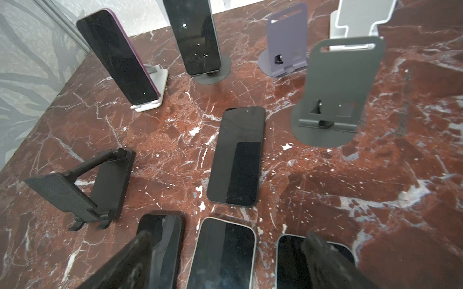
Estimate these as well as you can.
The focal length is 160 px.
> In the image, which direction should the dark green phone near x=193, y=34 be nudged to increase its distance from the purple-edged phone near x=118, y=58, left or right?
right
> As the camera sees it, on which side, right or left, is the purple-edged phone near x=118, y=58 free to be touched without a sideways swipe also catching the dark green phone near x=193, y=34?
left
